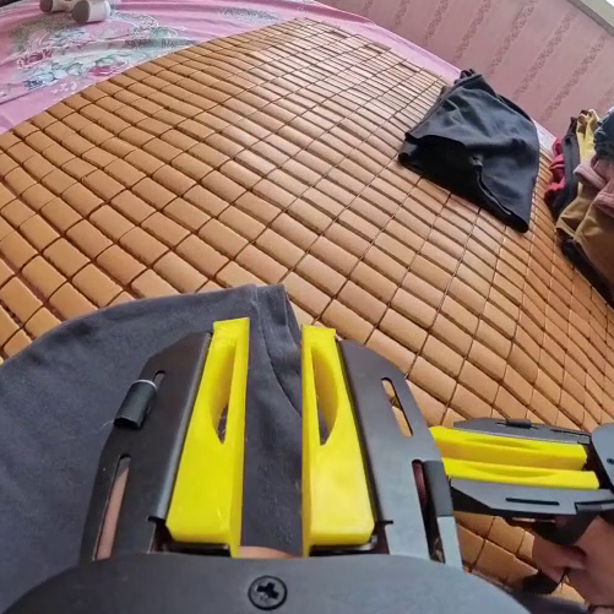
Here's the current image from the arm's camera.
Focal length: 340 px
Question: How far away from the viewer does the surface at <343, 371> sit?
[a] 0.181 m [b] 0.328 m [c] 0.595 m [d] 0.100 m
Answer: [d]

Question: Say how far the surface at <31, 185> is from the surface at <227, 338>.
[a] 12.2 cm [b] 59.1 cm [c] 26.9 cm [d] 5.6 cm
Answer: [c]

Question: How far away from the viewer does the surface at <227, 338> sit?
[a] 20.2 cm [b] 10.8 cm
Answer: [b]

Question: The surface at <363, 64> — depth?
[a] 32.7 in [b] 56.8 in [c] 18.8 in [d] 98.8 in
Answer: [c]

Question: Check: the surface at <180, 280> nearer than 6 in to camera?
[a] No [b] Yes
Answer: [a]

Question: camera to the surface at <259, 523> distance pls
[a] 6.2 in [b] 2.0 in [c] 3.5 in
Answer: [a]

